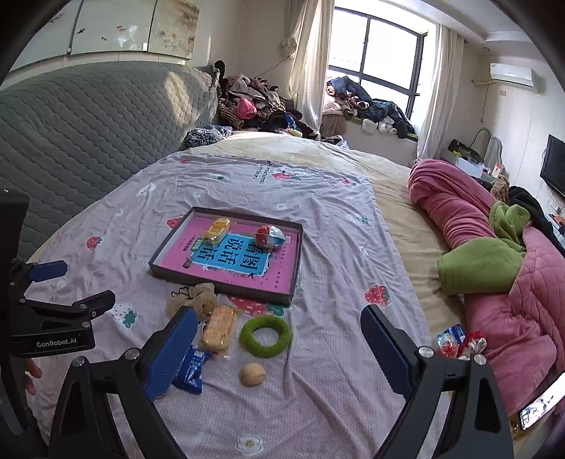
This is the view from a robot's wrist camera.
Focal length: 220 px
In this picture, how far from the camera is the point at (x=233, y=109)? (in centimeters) 156.3 cm.
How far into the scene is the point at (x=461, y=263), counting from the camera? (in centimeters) 40.4 cm.
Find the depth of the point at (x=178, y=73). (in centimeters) 94.9 cm.
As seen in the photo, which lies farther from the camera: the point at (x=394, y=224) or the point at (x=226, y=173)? The point at (x=226, y=173).
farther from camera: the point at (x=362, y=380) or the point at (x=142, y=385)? The point at (x=362, y=380).
